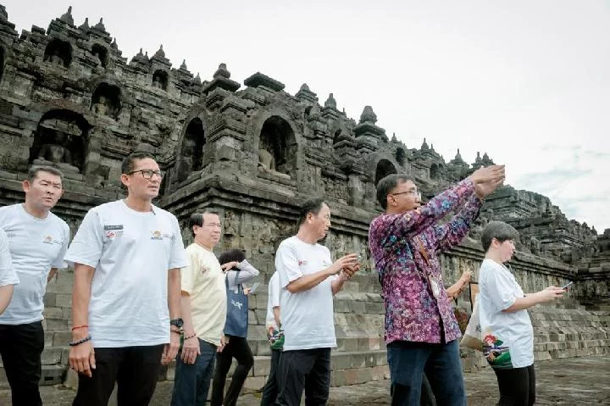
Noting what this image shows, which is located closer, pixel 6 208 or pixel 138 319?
pixel 138 319

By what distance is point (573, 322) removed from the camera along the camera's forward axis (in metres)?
15.9

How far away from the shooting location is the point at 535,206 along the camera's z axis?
131 ft

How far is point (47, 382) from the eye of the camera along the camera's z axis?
17.5ft

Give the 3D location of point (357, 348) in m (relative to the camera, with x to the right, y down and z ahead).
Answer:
(0.90, 2.47, 7.21)

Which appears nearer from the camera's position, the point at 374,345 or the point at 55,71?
the point at 374,345

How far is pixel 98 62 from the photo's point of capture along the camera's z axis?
1011 inches

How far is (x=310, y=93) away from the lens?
38.2 meters

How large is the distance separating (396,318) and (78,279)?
196 centimetres

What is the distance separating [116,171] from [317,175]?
5.69m

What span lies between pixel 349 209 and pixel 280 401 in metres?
8.97

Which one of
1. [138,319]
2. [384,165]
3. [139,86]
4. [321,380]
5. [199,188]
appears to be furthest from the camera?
[139,86]

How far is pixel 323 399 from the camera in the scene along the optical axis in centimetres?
331

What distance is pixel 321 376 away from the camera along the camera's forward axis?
10.9 ft

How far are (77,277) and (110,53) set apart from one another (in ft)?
99.2

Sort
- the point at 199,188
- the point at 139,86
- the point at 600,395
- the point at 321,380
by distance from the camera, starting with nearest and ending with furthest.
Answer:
the point at 321,380 < the point at 600,395 < the point at 199,188 < the point at 139,86

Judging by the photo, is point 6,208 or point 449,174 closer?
point 6,208

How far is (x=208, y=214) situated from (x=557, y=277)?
71.3ft

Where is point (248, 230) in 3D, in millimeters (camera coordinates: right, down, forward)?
(-1185, 588, 8953)

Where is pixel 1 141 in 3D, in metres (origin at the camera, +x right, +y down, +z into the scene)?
(-7.31, -1.47, 10.25)

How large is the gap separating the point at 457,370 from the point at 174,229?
2.15m

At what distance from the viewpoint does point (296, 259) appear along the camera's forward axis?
3.40 meters

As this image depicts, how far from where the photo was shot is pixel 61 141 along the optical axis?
12.2 meters
